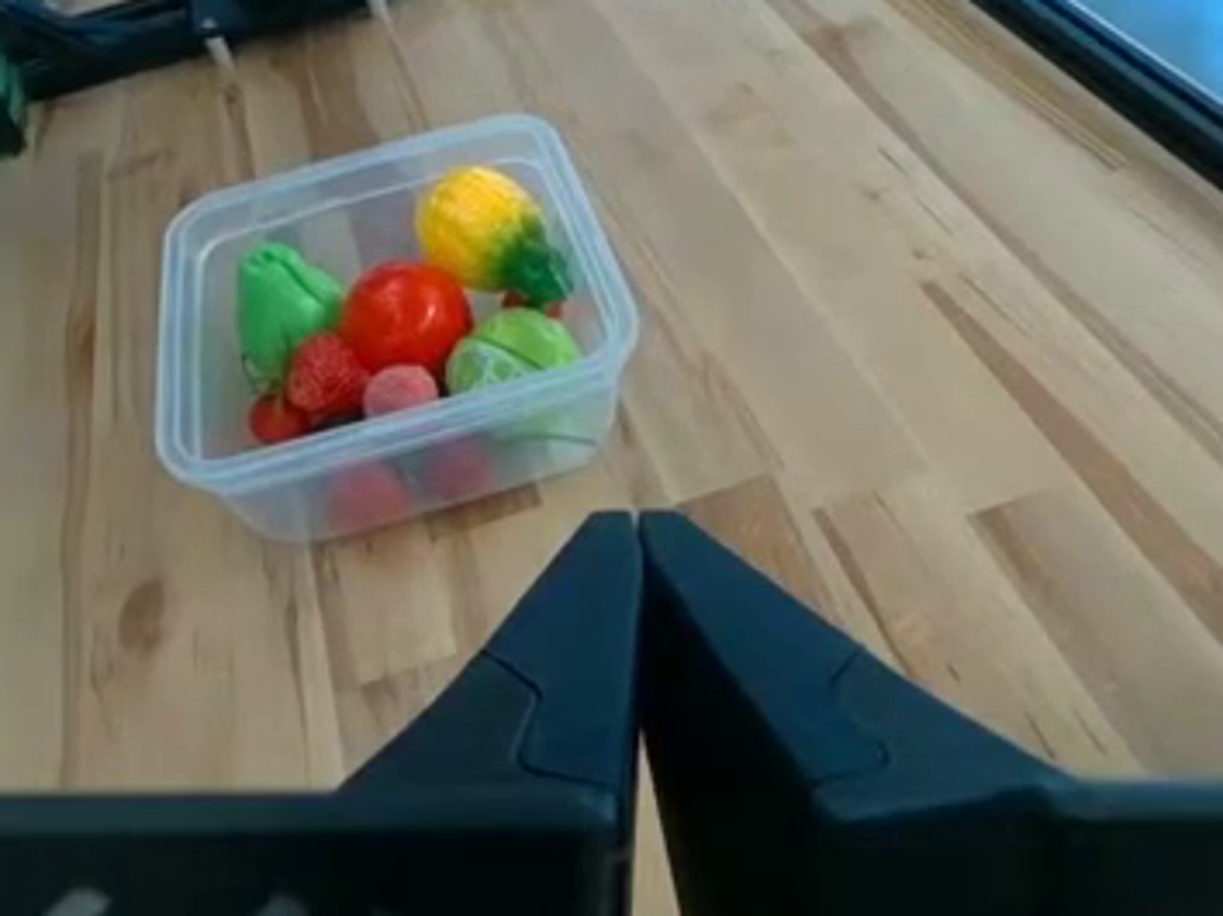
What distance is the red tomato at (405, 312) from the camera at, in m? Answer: 0.432 m
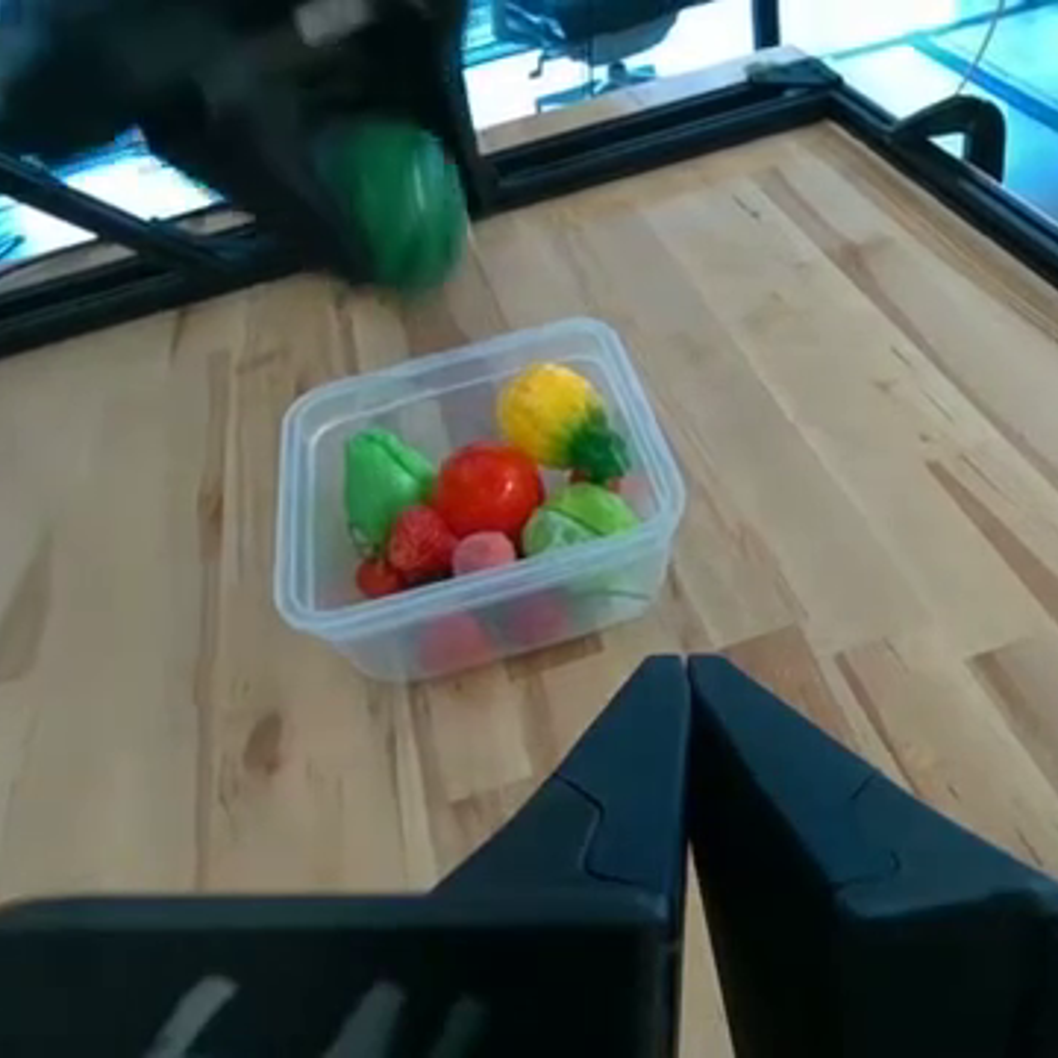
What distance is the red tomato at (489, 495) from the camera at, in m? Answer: 0.431 m
